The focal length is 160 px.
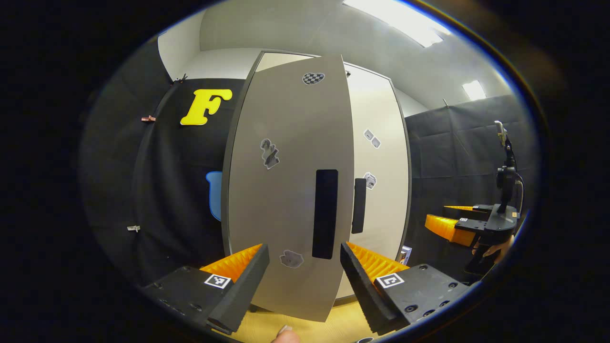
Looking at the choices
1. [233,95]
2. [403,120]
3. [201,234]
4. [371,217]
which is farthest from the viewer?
[233,95]

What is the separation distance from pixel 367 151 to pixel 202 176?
2.694 ft

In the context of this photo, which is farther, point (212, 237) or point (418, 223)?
point (418, 223)

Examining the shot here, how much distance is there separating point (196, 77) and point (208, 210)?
1.101m

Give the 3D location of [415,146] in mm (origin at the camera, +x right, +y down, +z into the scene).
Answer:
(951, -275, 1028)

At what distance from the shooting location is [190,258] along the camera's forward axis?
62.1cm

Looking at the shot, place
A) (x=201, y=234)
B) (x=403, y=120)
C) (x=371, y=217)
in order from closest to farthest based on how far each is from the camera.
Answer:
(x=371, y=217)
(x=403, y=120)
(x=201, y=234)

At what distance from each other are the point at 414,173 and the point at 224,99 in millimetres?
1562

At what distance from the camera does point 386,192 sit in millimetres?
376

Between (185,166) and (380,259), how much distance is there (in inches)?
37.26

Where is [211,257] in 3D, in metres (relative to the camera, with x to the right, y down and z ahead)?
(-0.581, 0.593, 0.693)

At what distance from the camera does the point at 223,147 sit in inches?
30.71

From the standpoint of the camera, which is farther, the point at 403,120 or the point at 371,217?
the point at 403,120

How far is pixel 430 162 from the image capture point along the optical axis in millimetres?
886

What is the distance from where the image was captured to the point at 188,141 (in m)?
0.688

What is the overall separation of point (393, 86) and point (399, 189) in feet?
1.598

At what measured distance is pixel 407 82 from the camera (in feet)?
4.860

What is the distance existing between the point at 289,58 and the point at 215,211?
2.990 ft

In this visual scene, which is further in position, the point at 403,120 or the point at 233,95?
the point at 233,95

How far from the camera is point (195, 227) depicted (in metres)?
0.677

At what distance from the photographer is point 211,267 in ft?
0.268

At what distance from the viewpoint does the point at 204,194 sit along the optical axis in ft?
2.371

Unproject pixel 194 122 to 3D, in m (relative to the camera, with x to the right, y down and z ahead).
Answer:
(-0.668, -0.358, 0.704)
